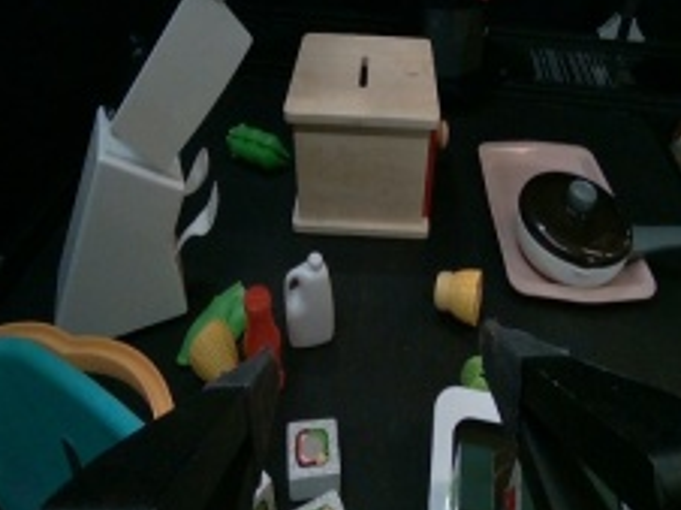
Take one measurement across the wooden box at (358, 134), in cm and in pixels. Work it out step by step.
Real size ≈ 12.8 cm
Edges: (292, 132), (428, 138)
Size in pixels = √((428 − 292)² + (138 − 132)²) = 136 px
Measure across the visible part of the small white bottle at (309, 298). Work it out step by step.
Real size ≈ 3.9 cm
Edges: (284, 298), (332, 298)
Size in pixels = 332 − 284 = 48 px
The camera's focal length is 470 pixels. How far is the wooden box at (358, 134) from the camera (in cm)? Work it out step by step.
Distance from the camera = focal length × real size ÷ size in pixels = 470 × 12.8 ÷ 136 = 44.2 cm
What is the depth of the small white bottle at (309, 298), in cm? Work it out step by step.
Distance from the camera = focal length × real size ÷ size in pixels = 470 × 3.9 ÷ 48 = 38.2 cm
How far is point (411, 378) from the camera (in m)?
0.39
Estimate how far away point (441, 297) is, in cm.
42.5
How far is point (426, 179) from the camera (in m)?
0.47
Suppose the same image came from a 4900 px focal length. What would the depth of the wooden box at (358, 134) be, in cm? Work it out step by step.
Distance from the camera = focal length × real size ÷ size in pixels = 4900 × 12.8 ÷ 136 = 461.2 cm
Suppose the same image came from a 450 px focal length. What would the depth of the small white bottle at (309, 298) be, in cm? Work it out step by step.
Distance from the camera = focal length × real size ÷ size in pixels = 450 × 3.9 ÷ 48 = 36.6 cm
